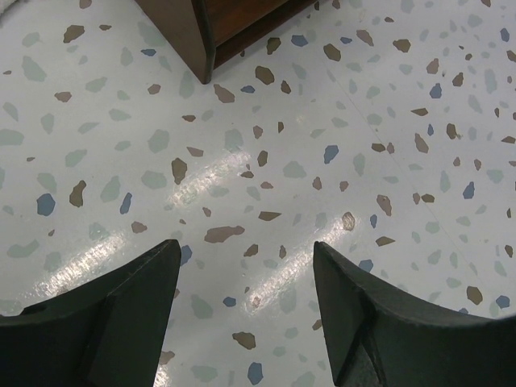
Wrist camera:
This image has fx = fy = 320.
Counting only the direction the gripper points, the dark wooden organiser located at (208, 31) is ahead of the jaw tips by 5.0 inches.
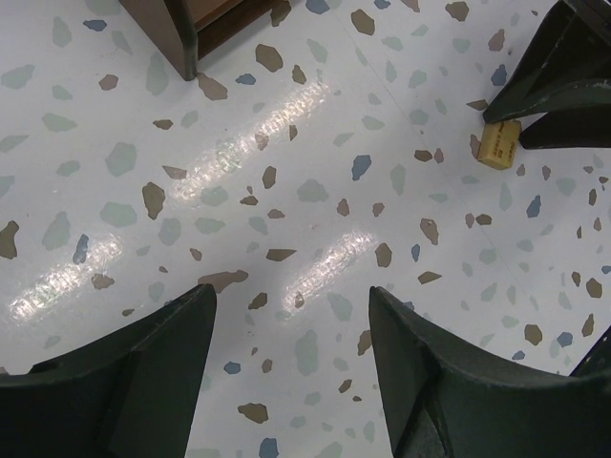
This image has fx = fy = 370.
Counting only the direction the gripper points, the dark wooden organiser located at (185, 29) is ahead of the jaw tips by 3.9 inches.
